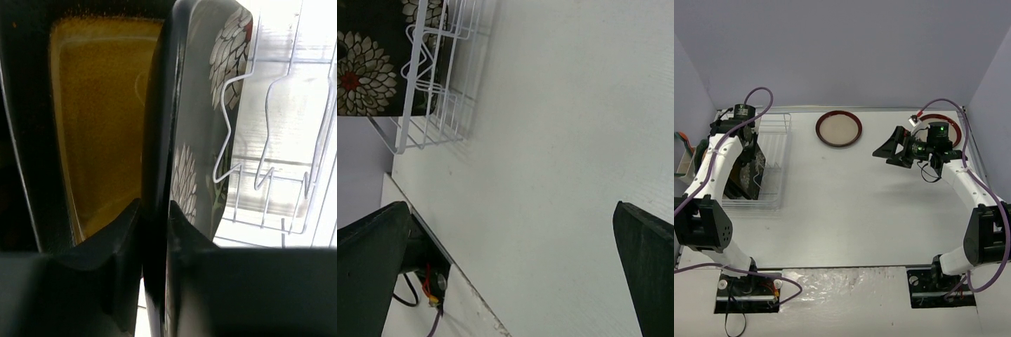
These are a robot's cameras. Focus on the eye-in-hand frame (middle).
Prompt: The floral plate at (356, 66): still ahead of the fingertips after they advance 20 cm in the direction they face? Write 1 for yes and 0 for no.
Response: 1

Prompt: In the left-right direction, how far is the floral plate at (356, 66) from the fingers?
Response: left: 22.5 cm

